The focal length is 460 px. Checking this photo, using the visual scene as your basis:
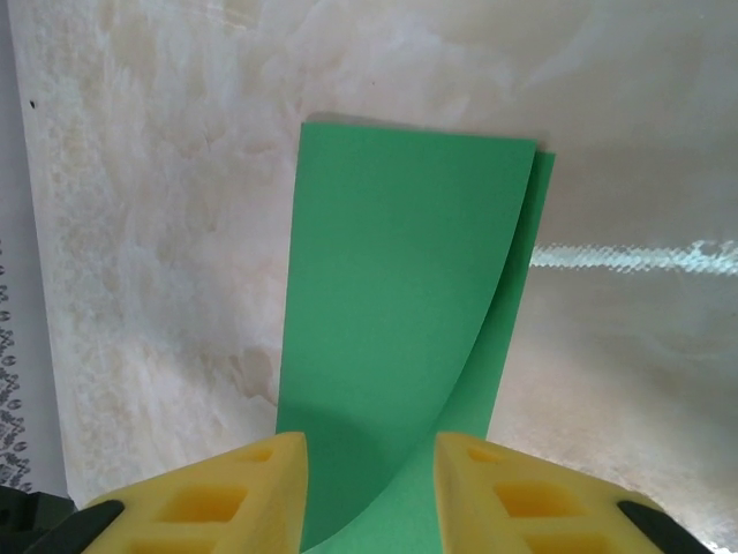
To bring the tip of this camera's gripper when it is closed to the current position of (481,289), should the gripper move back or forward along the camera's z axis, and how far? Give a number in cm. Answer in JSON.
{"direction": "forward", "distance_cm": 3.3}

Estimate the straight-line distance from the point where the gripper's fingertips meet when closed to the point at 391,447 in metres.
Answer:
0.07

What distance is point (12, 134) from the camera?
0.56 meters

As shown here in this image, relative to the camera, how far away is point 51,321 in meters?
0.55

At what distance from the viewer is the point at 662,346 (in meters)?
0.10

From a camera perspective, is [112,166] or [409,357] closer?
[409,357]

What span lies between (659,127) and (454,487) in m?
0.08

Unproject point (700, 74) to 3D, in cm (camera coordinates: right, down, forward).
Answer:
(6.4, -4.0, 8.7)

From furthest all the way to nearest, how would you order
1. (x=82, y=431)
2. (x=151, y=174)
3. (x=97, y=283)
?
1. (x=82, y=431)
2. (x=97, y=283)
3. (x=151, y=174)

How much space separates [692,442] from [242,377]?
7.35 inches

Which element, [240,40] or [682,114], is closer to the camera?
[682,114]

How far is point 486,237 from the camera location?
12.3 centimetres

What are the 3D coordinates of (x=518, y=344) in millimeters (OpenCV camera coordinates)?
(40, 17, 121)

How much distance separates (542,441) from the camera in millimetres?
119

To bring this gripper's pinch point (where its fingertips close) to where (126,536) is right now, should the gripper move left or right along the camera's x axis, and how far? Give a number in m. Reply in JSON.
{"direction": "left", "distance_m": 0.031}

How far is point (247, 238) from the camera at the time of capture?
20.9 centimetres

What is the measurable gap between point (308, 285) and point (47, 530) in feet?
0.47

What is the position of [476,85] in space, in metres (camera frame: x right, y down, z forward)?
(0.029, -0.052, 0.120)

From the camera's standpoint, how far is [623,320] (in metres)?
0.10

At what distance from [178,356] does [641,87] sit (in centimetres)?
27.1

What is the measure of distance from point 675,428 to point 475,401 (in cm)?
5.0

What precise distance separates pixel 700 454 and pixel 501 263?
60mm

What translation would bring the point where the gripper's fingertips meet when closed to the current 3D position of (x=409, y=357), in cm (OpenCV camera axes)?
(1.3, -1.1, 5.4)

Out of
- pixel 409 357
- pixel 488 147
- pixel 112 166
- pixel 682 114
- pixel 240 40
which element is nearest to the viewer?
pixel 682 114

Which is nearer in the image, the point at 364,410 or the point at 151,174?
the point at 364,410

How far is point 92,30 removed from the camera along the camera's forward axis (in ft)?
1.08

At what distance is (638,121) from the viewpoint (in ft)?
0.31
